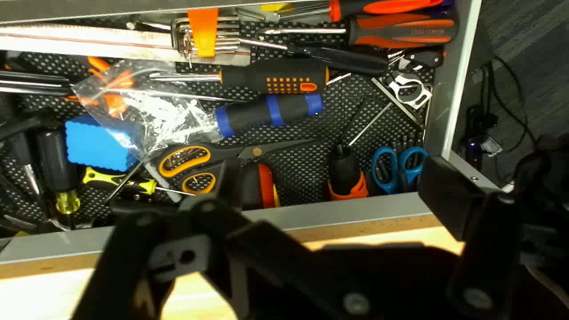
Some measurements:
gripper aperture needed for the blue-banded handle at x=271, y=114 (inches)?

1.3 inches

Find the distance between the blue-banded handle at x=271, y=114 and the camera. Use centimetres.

33.9 centimetres

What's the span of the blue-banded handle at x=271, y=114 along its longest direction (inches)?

4.4 inches

